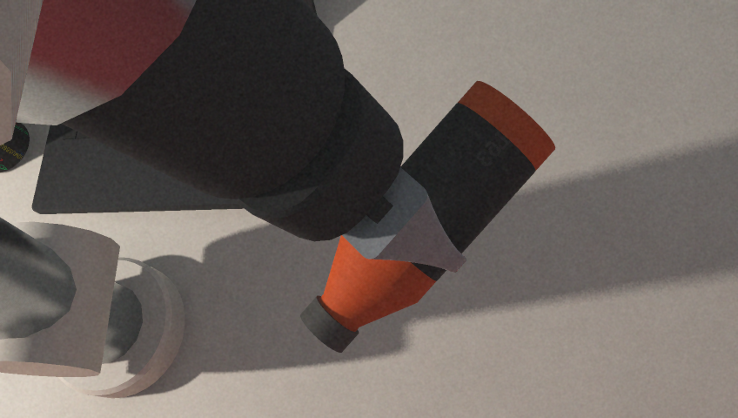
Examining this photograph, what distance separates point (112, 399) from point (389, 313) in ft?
1.39

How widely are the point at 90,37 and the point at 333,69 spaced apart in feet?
0.28

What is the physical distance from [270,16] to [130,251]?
60.2 cm

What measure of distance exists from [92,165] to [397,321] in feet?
1.23

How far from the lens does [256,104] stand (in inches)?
7.00

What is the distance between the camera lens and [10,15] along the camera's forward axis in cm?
8.9

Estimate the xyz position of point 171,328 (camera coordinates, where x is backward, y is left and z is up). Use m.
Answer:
(-0.654, 0.184, -0.112)

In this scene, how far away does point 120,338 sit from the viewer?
628 mm

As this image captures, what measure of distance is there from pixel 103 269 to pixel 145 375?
0.12m

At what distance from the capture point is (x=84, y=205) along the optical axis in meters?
0.74

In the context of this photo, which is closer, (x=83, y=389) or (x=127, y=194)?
(x=83, y=389)

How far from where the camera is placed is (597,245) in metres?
0.62

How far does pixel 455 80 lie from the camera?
71.1cm

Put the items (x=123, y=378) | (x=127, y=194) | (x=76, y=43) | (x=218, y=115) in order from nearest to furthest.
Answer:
(x=76, y=43)
(x=218, y=115)
(x=123, y=378)
(x=127, y=194)

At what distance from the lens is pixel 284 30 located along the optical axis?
179 mm

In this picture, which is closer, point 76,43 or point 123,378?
point 76,43

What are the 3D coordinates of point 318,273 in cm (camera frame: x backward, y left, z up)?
(-67.1, 4.9, -6.2)

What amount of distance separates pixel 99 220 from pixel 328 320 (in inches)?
18.57

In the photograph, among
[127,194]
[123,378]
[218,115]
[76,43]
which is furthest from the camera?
[127,194]

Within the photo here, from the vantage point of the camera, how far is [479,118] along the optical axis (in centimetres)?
34.2

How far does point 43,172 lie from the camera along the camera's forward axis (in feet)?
2.52

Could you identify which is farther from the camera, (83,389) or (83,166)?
(83,166)

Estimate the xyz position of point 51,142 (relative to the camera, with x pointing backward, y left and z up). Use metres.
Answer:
(-0.781, 0.353, 0.074)
